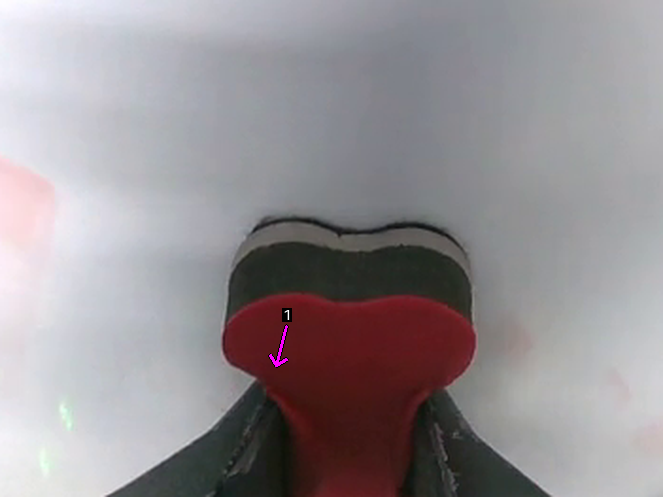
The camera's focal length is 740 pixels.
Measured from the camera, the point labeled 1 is 0.120m away.
